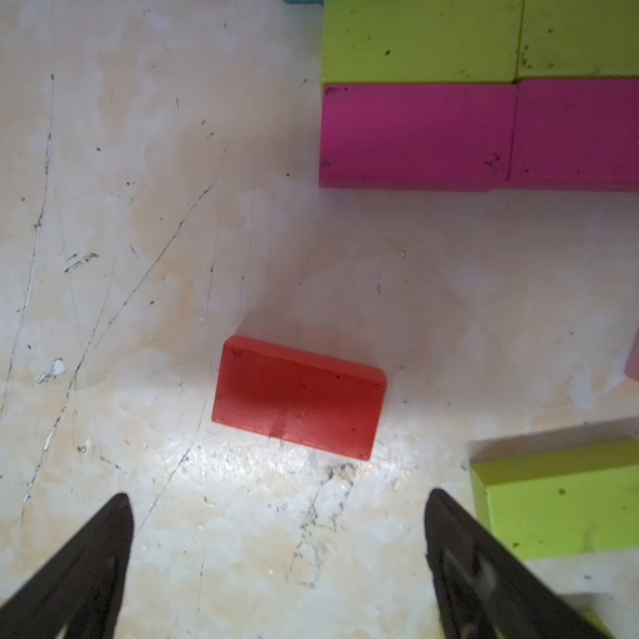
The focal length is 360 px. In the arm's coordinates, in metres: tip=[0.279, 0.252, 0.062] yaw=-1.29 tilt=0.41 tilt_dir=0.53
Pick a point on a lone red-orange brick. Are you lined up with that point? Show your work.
Lone red-orange brick: at (300, 395)
Going straight down, the gripper lands at: (288, 452)
Error right in the image ≈ 0.004 m
Error up in the image ≈ 0.021 m
Image right, in the arm's axes = (cos(yaw), sin(yaw)) = (cos(-1.29), sin(-1.29)) = (0.277, -0.961)
Image up, in the arm's axes = (-sin(yaw), cos(yaw)) = (0.961, 0.277)
Move = error right × image right + error up × image up = 0.004 × (0.277, -0.961) + 0.021 × (0.961, 0.277) = (0.021, 0.002) m
New position = tip + move = (0.279, 0.252) + (0.021, 0.002) = (0.300, 0.254) m
Length of the move = √(0.021² + 0.002²) = 0.021 m
Lined up (within 0.02 m)? 0.021 ≥ 0.02, so no
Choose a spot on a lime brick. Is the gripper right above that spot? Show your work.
Lime brick: at (580, 498)
Going straight down, the gripper lands at: (288, 452)
Error right in the image ≈ 0.101 m
Error up in the image ≈ -0.009 m
Image right, in the arm's axes = (cos(yaw), sin(yaw)) = (cos(-1.29), sin(-1.29)) = (0.277, -0.961)
Image up, in the arm's axes = (-sin(yaw), cos(yaw)) = (0.961, 0.277)
Move = error right × image right + error up × image up = 0.101 × (0.277, -0.961) + (-0.009) × (0.961, 0.277) = (0.019, -0.100) m
New position = tip + move = (0.279, 0.252) + (0.019, -0.100) = (0.298, 0.152) m
Length of the move = √(0.019² + (-0.100)²) = 0.102 m
Lined up (within 0.02 m)? 0.102 ≥ 0.02, so no
